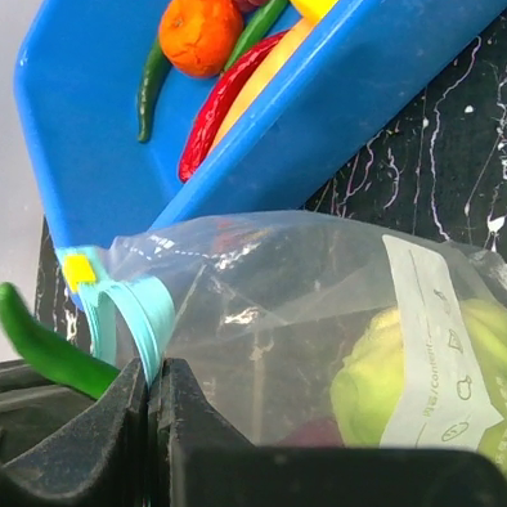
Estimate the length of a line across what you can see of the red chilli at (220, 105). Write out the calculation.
Real size ≈ 12.2 cm
Endpoints: (178, 172), (261, 42)
Size in the image = sqrt((261 - 178)^2 + (172 - 42)^2) = 154 px
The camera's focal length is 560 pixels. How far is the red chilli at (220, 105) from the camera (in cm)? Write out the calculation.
Distance = focal length * real size / size in the image = 560 * 12.2 / 154 = 44.4 cm
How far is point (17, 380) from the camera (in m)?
0.20
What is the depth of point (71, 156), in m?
0.50
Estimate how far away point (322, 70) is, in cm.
27.2
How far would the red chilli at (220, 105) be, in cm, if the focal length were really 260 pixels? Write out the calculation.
Distance = focal length * real size / size in the image = 260 * 12.2 / 154 = 20.6 cm
